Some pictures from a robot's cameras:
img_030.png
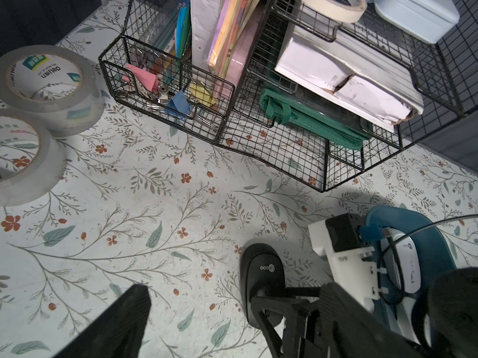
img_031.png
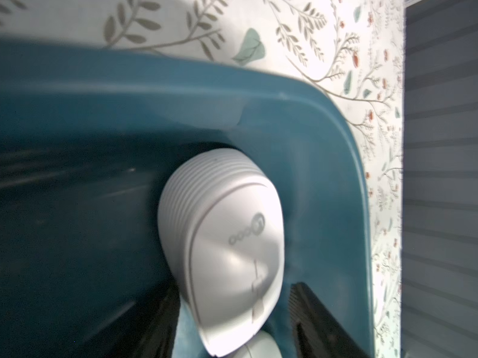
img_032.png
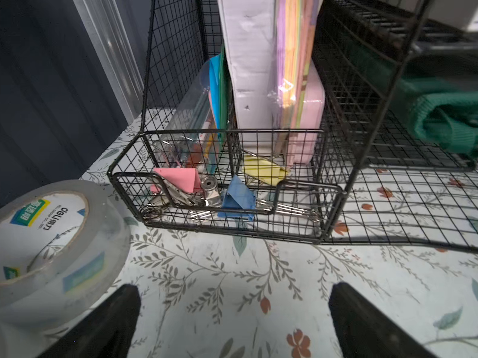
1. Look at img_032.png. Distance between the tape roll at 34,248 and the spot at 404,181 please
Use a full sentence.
Measured in 3D, the distance from the tape roll at 34,248 to the spot at 404,181 is 40.2 cm.
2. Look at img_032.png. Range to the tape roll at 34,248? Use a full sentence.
The tape roll at 34,248 sits 19.3 cm from the camera.
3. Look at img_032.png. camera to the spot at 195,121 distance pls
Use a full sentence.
The distance between the lens and the spot at 195,121 is 26.2 cm.
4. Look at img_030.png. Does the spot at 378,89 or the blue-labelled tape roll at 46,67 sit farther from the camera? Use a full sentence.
Checking the spot at 378,89 against the blue-labelled tape roll at 46,67, the farther from the camera turns out to be the blue-labelled tape roll at 46,67.
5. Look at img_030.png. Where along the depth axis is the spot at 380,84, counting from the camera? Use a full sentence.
Looking through the camera, the spot at 380,84 is about 22.4 cm away.
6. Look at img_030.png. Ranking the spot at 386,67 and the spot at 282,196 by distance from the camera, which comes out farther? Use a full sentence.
Looking at the spot at 386,67 and the spot at 282,196, the one further back is the spot at 282,196.
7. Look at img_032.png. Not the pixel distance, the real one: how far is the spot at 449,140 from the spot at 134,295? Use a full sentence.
The spot at 134,295 lies at a distance from the spot at 449,140 of about 18.4 cm.
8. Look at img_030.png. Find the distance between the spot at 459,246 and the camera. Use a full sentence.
Relative to the camera, the spot at 459,246 sits at a depth of 44.7 cm.
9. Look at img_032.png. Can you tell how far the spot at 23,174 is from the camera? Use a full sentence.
The spot at 23,174 is at a depth of 24.5 cm.
